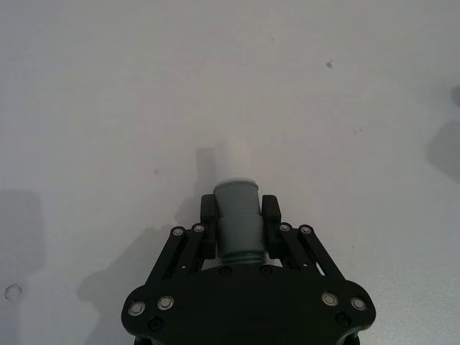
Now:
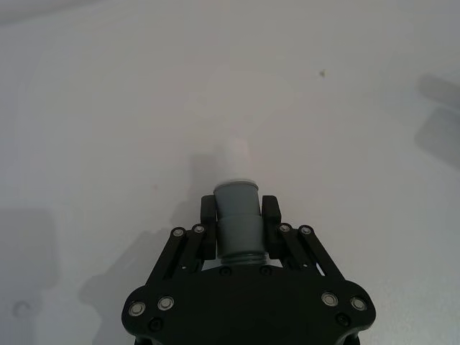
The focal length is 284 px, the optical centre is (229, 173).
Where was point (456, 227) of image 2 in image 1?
out of view
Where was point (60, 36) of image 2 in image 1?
out of view
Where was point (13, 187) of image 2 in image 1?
out of view
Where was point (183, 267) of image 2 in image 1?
on the gripper
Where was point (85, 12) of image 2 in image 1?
out of view
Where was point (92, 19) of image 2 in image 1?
out of view
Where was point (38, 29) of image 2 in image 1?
out of view
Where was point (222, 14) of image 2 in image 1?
out of view
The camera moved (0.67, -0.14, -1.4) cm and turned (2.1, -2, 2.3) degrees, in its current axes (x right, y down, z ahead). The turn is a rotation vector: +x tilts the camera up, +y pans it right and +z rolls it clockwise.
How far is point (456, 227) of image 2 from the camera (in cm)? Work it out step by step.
In image 1: out of view, so can't triangulate
Depth ≈ 19.1 cm
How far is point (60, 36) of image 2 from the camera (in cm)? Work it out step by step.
In image 1: out of view, so can't triangulate
Depth ≈ 19.9 cm
